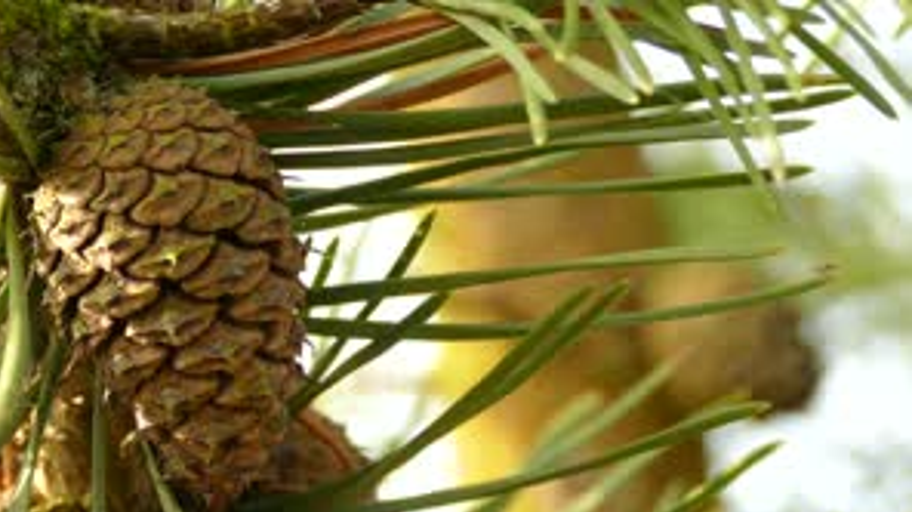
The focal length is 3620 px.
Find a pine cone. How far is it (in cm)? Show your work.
Pixel: (180, 279)
Endpoints: (127, 90), (238, 495)
Size in the image = sqrt((238 - 127)^2 + (495 - 90)^2) = 420 px
Actual size: about 5.3 cm
Depth = focal length * actual size / size in the image = 3620 * 5.3 / 420 = 45.7 cm
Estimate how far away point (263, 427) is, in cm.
46.6
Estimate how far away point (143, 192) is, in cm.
45.5
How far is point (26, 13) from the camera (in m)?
0.471
